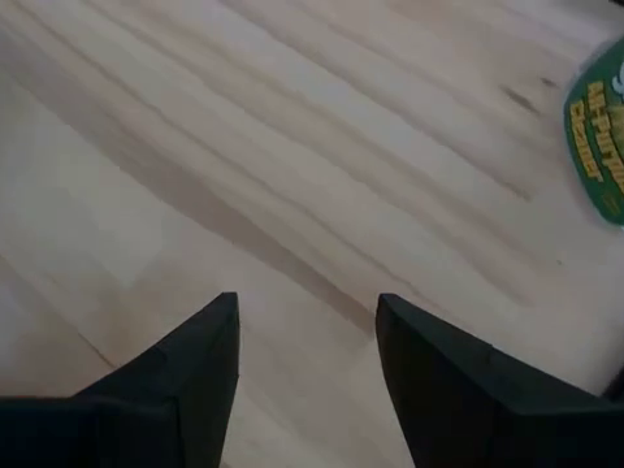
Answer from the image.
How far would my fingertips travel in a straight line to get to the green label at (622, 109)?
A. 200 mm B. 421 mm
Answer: A
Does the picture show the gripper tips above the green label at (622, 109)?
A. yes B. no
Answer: B
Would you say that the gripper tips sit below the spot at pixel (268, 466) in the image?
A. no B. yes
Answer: A
